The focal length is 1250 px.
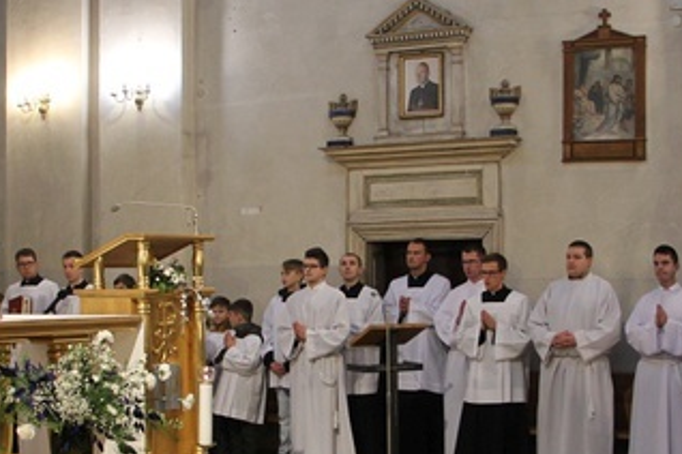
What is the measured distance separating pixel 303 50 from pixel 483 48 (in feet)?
6.16

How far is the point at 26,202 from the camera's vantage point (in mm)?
13022

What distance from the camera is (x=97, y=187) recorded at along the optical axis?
1290 cm

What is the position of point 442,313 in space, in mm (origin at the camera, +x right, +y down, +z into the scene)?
(856, 732, 10501)

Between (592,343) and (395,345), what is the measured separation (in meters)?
1.59

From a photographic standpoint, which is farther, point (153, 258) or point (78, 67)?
point (78, 67)

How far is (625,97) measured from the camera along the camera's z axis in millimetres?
11245

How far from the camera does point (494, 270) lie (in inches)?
393

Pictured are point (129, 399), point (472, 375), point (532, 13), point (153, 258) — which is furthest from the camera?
point (532, 13)

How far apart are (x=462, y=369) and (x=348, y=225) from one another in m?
2.41

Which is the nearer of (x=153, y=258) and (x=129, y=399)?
(x=129, y=399)

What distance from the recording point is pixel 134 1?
13.0 m

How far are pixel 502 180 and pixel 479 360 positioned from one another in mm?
2370

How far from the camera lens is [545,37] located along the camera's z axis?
38.1 feet

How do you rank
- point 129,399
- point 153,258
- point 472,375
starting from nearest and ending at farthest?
1. point 129,399
2. point 153,258
3. point 472,375

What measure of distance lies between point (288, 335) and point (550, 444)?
234cm

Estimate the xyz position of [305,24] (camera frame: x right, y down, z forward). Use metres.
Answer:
(-0.35, -2.00, 12.67)

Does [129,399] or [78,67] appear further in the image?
[78,67]

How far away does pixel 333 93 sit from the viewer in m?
12.5

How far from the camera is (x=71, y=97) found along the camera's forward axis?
12925 mm

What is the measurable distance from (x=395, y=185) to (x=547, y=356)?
2806 mm

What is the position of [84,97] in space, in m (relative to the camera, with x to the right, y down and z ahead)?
(-2.62, -1.32, 12.99)

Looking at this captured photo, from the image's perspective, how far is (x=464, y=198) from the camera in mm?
11818
